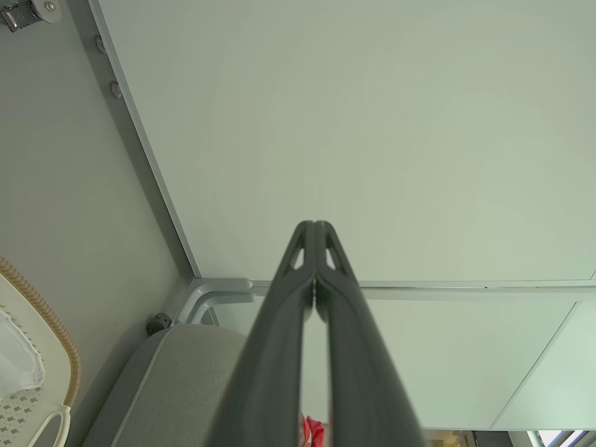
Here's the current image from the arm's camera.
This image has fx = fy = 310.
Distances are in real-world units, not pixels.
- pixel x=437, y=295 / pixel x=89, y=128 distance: 94.6 centimeters
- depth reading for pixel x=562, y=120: 53.8 centimeters
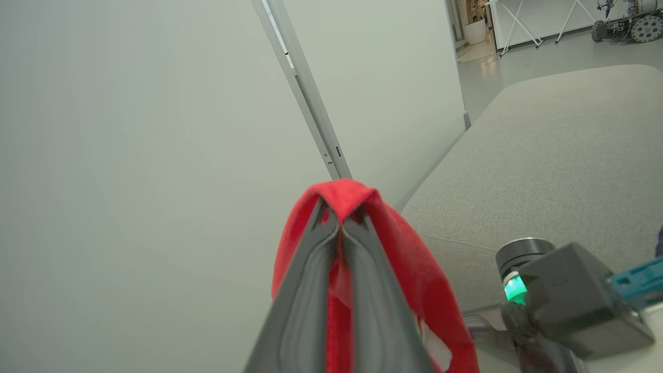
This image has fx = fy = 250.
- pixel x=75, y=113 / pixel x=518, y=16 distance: 437.2 centimeters
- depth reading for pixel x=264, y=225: 65.6 centimeters
